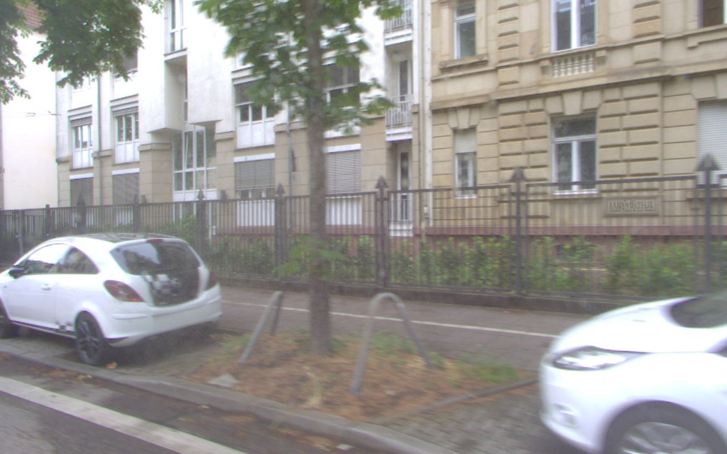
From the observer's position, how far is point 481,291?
863 centimetres

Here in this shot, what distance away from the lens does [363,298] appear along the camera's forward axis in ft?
30.3

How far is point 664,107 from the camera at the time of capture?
1193 cm

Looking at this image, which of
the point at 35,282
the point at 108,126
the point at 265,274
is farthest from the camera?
the point at 108,126

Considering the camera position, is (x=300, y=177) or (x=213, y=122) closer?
(x=300, y=177)

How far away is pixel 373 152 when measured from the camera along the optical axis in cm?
1623

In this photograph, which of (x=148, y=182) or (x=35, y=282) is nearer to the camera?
(x=35, y=282)

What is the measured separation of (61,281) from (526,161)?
1124cm

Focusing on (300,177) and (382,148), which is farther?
(300,177)

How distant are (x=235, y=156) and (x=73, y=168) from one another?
38.7 feet

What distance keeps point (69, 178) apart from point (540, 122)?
23.9m

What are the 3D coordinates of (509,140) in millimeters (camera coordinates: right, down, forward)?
(4078, -2303, 13773)

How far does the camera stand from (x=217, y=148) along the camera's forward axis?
904 inches

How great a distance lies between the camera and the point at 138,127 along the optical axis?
27.7m

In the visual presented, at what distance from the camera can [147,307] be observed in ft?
19.1

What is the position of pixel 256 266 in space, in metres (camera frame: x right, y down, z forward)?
(-2.49, 0.87, 11.48)

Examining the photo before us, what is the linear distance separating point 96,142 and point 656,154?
24053 mm

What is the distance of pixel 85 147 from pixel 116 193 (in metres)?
3.82

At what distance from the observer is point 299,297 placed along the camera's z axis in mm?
9460

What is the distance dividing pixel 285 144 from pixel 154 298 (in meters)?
12.8

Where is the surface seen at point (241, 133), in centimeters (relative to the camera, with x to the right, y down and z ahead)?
(-482, -356, 1967)

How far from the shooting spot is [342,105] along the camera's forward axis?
490 cm

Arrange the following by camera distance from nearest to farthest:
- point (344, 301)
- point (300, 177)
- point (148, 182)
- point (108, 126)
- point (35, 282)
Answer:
point (35, 282) < point (344, 301) < point (300, 177) < point (148, 182) < point (108, 126)
